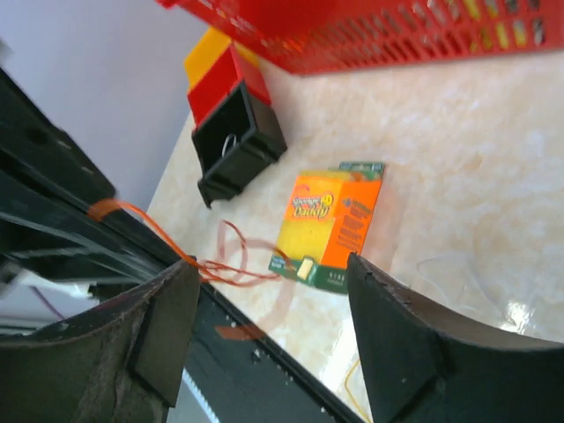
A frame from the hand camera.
Vertical direction of the Scrub Daddy sponge box near (330, 209) from the red basket near (304, 35) in the frame: down
With respect to the fingertips, the red basket near (304, 35) shows up on the right side of the frame.
The gripper is, relative to the Scrub Daddy sponge box near (330, 209) in this image, on the left.
